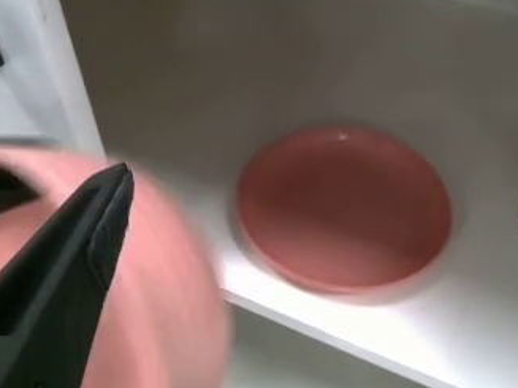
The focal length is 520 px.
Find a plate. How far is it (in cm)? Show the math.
Position in the image: (344, 209)
Opposite edges: (233, 210), (450, 210)
Span in the image = 450 - 233 = 217 px
True span ≈ 15.7 cm
Depth = focal length × true span / span in the image = 520 × 15.7 / 217 = 37.6 cm
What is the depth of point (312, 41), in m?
0.521
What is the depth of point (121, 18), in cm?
54.1
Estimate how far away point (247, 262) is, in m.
0.366
